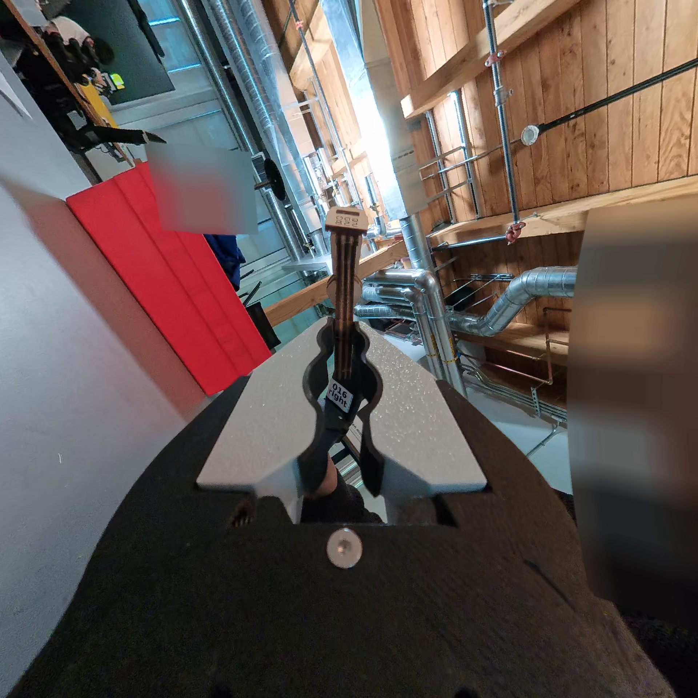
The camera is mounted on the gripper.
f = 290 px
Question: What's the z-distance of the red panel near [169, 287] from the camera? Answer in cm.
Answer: 35.4

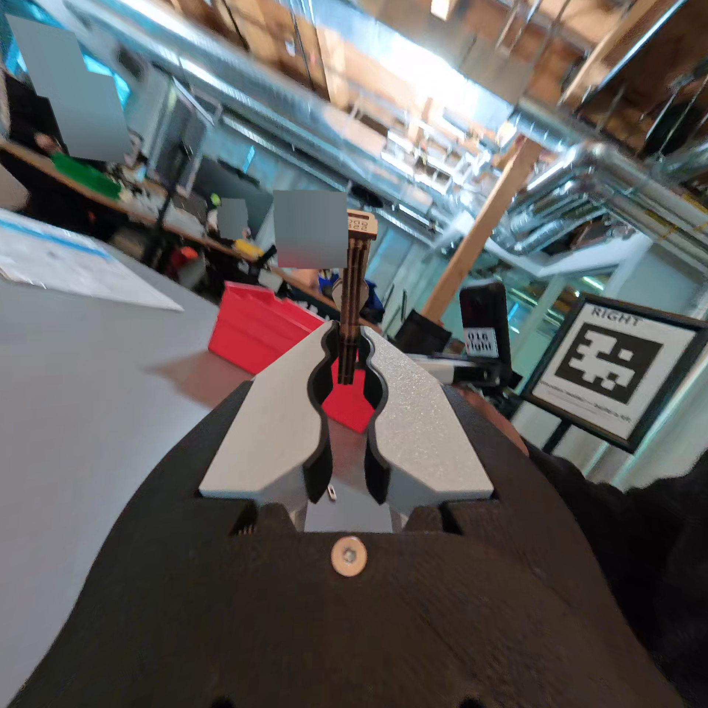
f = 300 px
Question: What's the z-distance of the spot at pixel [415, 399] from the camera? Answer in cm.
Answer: 8.8

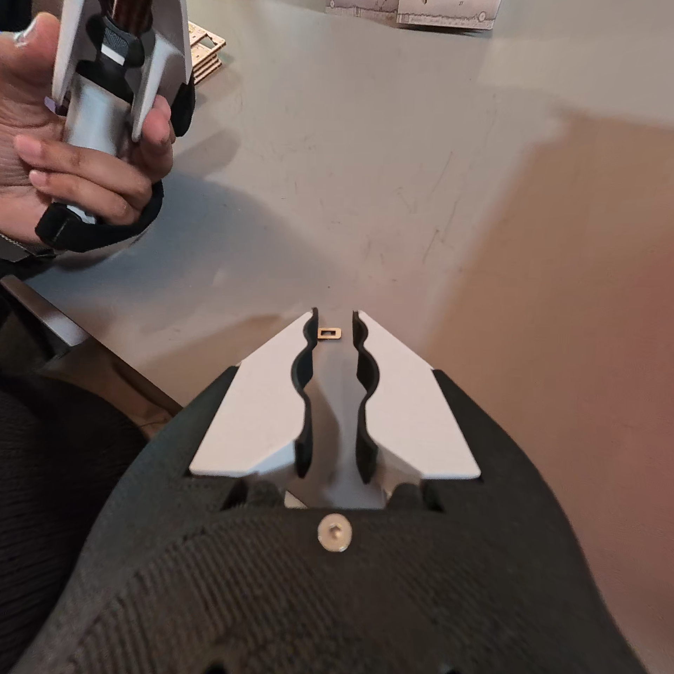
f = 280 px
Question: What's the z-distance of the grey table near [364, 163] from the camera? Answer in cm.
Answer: 22.2

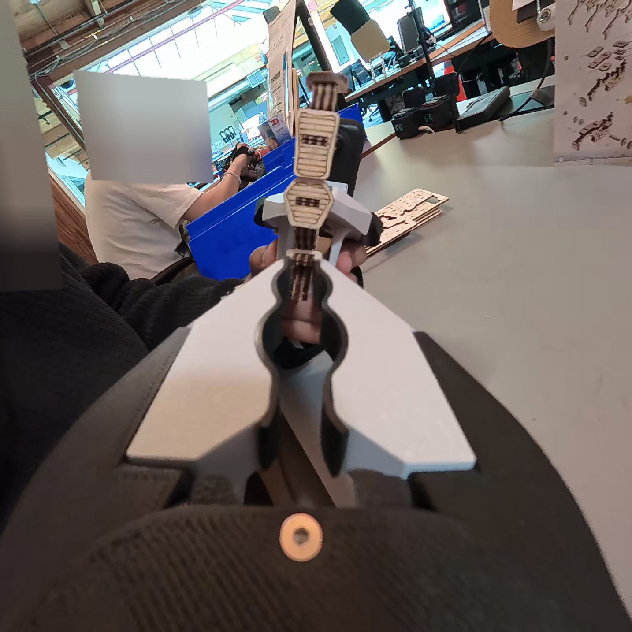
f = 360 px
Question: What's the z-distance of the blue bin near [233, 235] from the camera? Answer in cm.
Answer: 57.2

